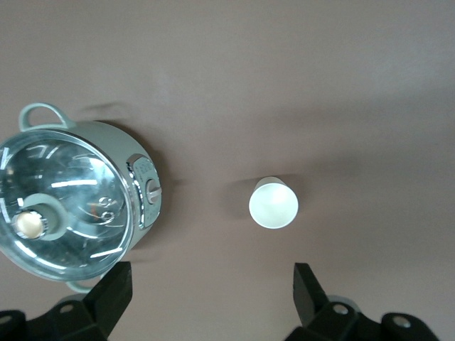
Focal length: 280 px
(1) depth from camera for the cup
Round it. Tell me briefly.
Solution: About 44cm.
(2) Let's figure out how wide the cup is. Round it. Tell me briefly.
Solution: 8cm or so.
